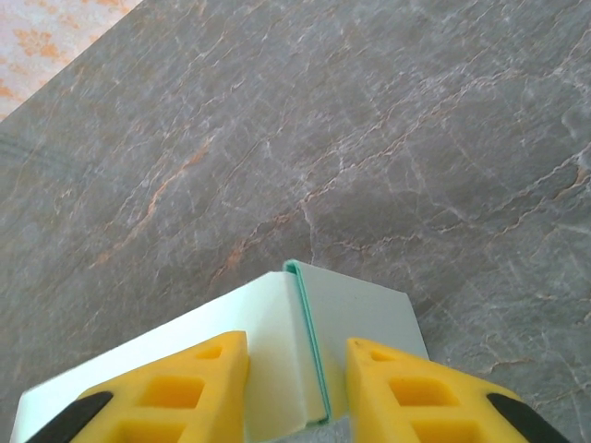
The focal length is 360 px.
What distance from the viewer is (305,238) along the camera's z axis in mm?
220

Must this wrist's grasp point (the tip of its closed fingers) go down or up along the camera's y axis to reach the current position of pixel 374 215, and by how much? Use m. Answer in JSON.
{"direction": "up", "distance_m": 0.037}

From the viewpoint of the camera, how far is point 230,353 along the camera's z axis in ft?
0.261

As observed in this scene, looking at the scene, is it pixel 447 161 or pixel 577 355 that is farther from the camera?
pixel 447 161

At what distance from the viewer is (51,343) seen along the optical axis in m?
0.349

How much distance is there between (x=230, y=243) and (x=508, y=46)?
0.656 feet

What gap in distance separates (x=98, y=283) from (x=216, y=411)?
320mm

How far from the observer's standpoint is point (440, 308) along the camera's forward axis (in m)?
0.170

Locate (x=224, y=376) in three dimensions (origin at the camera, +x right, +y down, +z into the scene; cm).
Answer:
(-1.4, 3.1, 7.0)

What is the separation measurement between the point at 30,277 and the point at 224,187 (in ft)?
0.981

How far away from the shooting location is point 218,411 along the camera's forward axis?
6.0 centimetres

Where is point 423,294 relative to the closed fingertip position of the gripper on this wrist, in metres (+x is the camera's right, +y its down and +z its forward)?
(0.060, 0.002, 0.082)

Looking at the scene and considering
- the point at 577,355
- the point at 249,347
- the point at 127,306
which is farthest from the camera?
the point at 127,306

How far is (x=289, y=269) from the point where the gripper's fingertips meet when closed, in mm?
24

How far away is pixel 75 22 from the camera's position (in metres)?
0.460

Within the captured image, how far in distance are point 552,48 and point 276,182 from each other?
0.540 ft

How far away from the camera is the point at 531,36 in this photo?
0.178m

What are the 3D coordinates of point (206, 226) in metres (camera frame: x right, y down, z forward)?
(-0.069, 0.006, 0.270)

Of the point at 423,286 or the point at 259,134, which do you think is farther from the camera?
the point at 259,134

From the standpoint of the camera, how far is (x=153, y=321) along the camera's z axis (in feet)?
0.904

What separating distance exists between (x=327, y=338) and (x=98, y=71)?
0.485 meters

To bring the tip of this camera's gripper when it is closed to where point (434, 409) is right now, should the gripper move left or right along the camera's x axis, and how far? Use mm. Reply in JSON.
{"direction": "right", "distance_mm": 22}

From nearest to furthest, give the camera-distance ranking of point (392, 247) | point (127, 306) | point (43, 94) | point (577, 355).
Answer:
point (577, 355)
point (392, 247)
point (127, 306)
point (43, 94)

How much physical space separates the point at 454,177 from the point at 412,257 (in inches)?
1.80

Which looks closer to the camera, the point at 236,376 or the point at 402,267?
the point at 236,376

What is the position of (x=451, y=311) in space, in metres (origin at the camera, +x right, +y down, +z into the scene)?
(0.071, 0.043, 0.167)

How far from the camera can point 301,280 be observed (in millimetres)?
103
